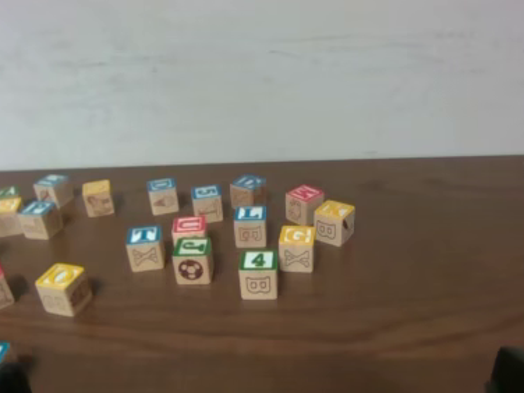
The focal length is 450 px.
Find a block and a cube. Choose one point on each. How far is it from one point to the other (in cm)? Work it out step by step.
Block: at (62, 284), depth ≈ 36.0 cm
Cube: at (333, 215), depth ≈ 42.6 cm
Difference across the image ≈ 23.6 cm
Depth difference = 42.6 - 36.0 = 6.6 cm
Total distance = √(difference across the image² + depth difference²) = √(23.6² + 6.6²) = 24.5 cm
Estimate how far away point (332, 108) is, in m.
0.580
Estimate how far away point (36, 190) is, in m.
0.531
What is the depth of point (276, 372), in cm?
31.1
